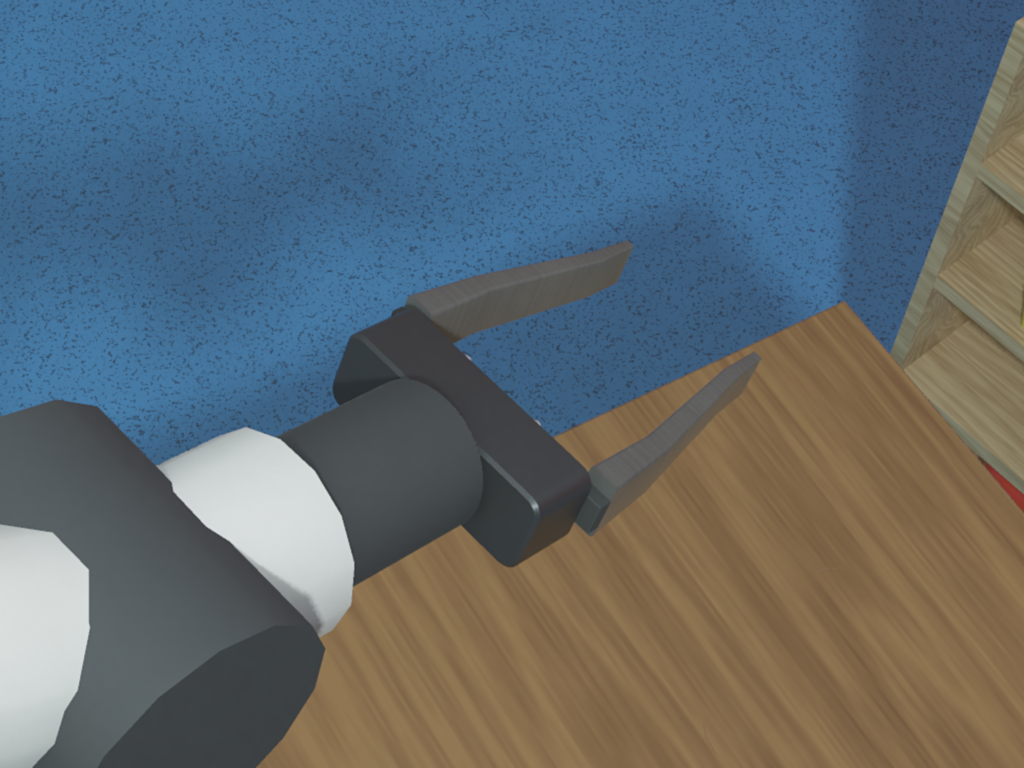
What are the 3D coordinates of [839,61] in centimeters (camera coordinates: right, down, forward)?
(38.6, -38.0, 235.4)

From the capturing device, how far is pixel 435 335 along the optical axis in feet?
2.21

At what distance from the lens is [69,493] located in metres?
0.54

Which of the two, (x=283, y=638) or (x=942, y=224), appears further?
(x=942, y=224)

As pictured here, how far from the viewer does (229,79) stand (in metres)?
2.27

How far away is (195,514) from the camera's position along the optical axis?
22.19 inches

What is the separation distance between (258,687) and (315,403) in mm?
1478

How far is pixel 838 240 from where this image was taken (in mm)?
2194

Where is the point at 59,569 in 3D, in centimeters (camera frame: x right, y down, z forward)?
(-11.8, 4.8, 52.1)

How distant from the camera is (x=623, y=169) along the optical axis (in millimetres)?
2233

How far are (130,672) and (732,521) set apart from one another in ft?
2.03

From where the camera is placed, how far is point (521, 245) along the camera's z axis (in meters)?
2.16

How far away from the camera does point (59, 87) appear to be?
2.25 m

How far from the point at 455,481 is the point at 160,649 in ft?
0.47

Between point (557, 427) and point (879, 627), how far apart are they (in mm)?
981

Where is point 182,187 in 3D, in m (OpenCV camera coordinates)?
(-0.359, -0.214, 2.174)

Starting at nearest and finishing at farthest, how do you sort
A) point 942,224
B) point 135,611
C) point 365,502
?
1. point 135,611
2. point 365,502
3. point 942,224

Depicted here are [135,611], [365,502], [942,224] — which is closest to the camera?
[135,611]

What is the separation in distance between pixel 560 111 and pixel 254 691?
1775 millimetres

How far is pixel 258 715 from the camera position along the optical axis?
1.851 ft

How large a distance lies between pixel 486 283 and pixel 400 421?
3.96 inches

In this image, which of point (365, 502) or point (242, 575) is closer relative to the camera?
point (242, 575)
